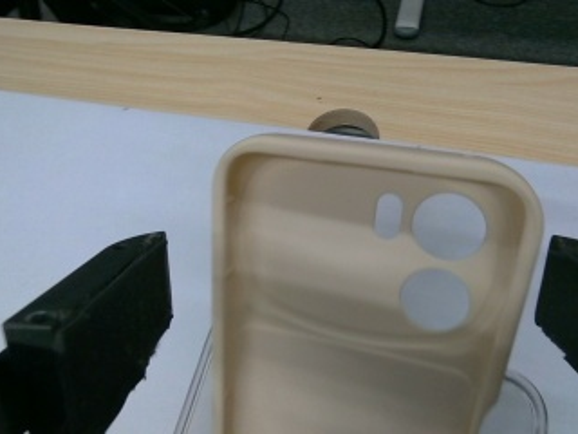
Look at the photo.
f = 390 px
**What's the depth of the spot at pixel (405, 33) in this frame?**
Depth: 84.5 cm.

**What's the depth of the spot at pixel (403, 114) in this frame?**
Depth: 25.3 cm.

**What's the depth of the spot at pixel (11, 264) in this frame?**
Depth: 24.4 cm.

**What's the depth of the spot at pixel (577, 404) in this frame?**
Depth: 15.7 cm.

